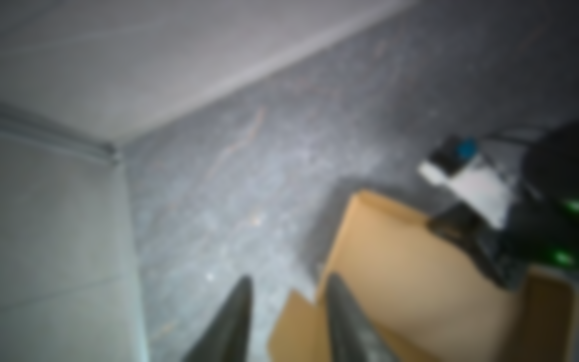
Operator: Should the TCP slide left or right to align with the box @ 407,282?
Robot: right
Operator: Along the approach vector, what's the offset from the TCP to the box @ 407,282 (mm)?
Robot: 144 millimetres
